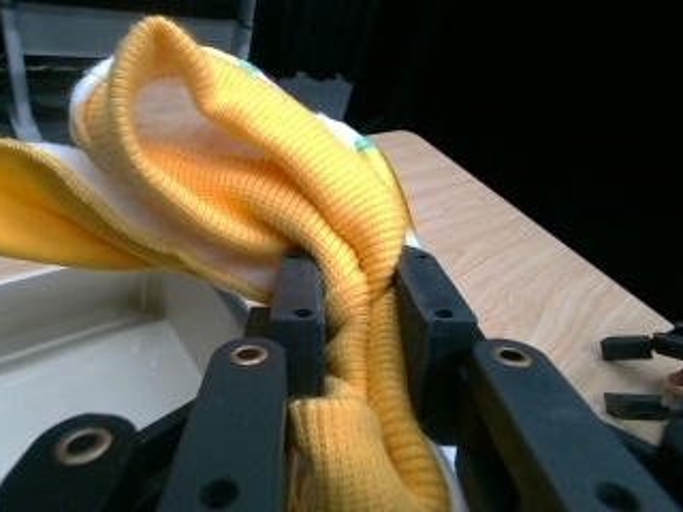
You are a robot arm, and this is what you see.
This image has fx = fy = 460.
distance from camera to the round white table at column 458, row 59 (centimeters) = not visible
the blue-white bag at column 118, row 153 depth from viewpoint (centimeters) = blue-white bag not visible
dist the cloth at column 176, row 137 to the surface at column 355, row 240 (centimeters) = 4.6
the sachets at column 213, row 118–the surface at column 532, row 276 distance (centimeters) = not in frame
